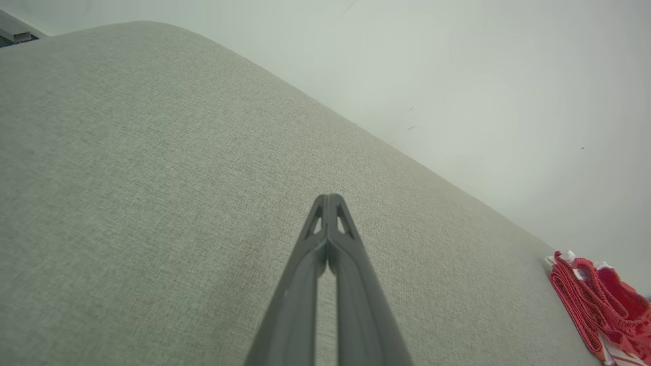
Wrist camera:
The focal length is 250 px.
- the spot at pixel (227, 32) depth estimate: 19.6in.
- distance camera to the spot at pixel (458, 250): 10.9in.
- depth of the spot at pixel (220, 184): 7.3in.
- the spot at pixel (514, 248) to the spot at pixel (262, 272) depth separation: 8.5in.
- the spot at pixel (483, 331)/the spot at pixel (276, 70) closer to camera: The spot at pixel (483, 331).
